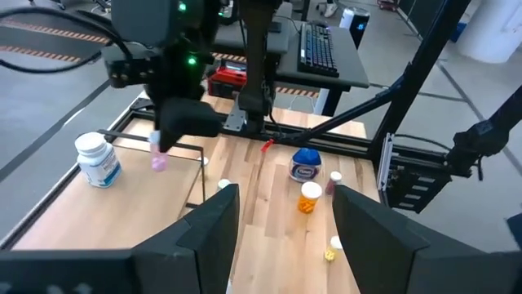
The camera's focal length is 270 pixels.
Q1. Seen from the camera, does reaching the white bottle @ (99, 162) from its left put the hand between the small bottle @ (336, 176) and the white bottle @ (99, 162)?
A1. no

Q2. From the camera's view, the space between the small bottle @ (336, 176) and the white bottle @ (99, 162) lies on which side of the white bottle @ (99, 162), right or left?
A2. right

